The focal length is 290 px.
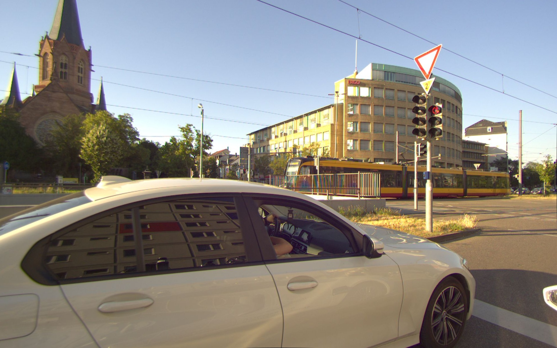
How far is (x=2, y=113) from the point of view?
54.6 meters

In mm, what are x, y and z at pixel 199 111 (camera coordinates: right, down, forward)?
(-11680, -8941, 40926)

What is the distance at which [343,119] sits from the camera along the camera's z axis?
57817 mm

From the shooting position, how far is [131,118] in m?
58.7

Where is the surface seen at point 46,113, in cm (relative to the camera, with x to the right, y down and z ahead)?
(-5841, -1504, 7136)

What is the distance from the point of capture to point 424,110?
7.30m

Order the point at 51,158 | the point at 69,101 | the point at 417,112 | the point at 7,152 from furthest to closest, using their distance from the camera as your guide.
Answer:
1. the point at 69,101
2. the point at 51,158
3. the point at 7,152
4. the point at 417,112

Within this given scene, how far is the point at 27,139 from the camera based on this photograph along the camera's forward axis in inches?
2044

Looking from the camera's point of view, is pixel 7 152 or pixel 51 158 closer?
pixel 7 152

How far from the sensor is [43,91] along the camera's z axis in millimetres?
70520

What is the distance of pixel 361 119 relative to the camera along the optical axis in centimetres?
5825

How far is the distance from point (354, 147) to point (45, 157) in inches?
2358

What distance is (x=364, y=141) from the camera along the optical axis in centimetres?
5851

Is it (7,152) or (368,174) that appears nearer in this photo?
(368,174)

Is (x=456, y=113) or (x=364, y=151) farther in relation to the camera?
(x=456, y=113)

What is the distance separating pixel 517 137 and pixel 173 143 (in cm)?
5939

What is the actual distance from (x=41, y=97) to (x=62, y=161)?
27.8 metres

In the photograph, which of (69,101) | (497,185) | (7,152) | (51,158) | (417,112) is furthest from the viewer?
(69,101)

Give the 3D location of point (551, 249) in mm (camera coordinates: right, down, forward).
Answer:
(5770, 1505, 6084)

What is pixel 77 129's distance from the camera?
56284 millimetres

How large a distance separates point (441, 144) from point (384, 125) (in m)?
18.0

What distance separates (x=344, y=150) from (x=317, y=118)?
740 inches

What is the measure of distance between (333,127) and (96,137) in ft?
169
